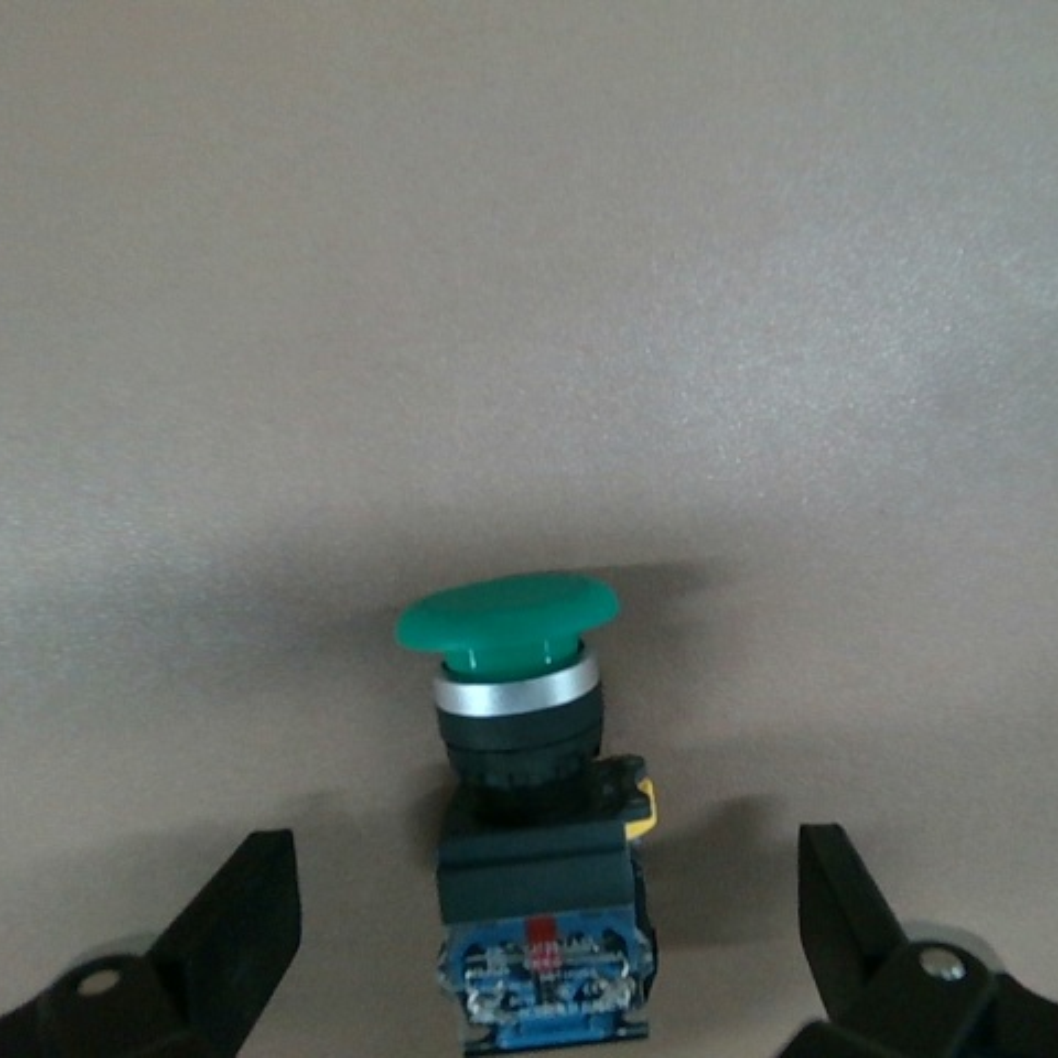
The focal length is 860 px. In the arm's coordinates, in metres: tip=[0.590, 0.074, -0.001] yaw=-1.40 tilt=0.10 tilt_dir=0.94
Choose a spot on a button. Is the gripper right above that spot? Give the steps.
Button: pixel (534, 882)
Going straight down, the gripper lands at: (548, 843)
Offset right in the picture ≈ 0.000 m
Offset up in the picture ≈ 0.002 m
Picture right, in the arm's axes = (cos(yaw), sin(yaw)) = (cos(-1.40), sin(-1.40)) = (0.170, -0.985)
Picture up, in the arm's axes = (-sin(yaw), cos(yaw)) = (0.985, 0.170)
Move = offset right × picture right + offset up × picture up = 0.000 × (0.170, -0.985) + 0.002 × (0.985, 0.170) = (0.002, 0.000) m
Goal = tip + move = (0.590, 0.074) + (0.002, 0.000) = (0.592, 0.074) m
Distance to move = √(0.002² + 0.000²) = 0.002 m
Lined up (within 0.02 m)? 0.002 < 0.02, so yes
